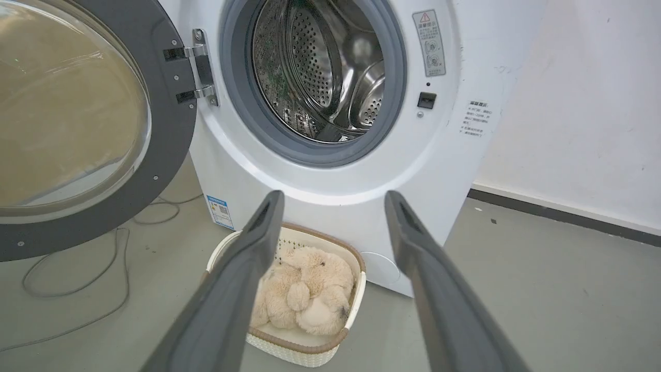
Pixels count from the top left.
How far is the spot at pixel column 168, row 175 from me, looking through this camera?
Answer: about 19.5 in
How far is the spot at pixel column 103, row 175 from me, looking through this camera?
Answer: about 14.2 in
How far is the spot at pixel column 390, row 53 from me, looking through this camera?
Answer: about 13.8 in
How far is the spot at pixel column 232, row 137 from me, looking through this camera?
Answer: about 22.3 in
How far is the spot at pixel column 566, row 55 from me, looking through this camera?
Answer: about 24.9 in
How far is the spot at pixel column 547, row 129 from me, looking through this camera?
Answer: about 29.1 in
